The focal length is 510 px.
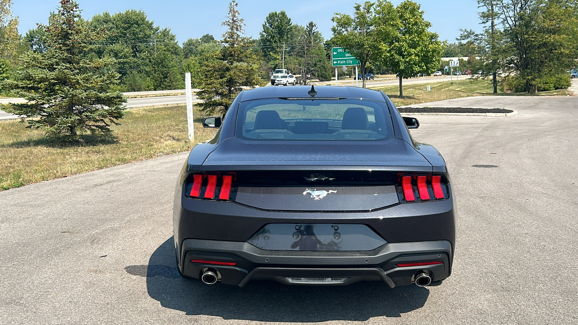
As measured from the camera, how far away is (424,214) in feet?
10.4

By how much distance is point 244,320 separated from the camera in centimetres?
345

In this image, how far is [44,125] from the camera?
1308 centimetres

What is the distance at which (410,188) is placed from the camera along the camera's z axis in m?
3.22

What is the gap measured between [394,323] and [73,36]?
11955mm

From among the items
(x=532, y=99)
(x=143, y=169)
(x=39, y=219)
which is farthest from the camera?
(x=532, y=99)

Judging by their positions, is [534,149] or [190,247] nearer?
[190,247]

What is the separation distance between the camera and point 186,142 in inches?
593

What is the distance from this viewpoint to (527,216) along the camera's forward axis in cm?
621

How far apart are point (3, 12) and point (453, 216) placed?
70339 mm

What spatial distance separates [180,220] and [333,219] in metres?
1.02

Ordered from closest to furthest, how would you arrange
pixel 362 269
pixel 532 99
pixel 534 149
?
pixel 362 269 → pixel 534 149 → pixel 532 99

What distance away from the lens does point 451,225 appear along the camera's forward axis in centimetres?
329

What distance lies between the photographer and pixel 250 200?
3.19m

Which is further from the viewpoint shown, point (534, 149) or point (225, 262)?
point (534, 149)

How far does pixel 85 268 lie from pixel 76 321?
117cm

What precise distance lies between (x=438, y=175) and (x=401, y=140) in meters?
0.63

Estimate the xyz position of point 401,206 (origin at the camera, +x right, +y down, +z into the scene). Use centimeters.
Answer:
(70, 27, 318)

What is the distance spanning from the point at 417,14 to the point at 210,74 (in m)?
24.6

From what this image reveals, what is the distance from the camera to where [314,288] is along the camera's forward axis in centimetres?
412

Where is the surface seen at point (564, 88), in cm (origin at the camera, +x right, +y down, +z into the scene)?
(2757, -738, 5059)

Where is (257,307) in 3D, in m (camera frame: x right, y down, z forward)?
(-0.23, 1.05, 3.67)

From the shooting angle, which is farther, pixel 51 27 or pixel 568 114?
pixel 568 114
